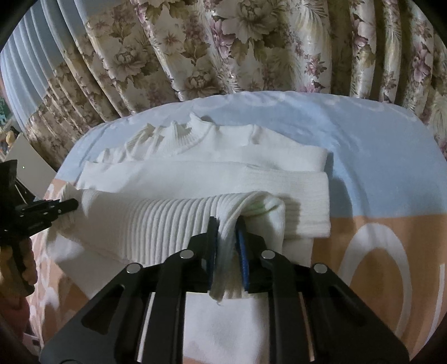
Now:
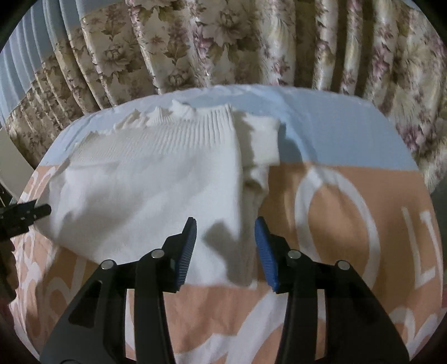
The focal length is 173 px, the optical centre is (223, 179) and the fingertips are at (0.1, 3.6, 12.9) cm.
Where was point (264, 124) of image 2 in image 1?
[308, 155]
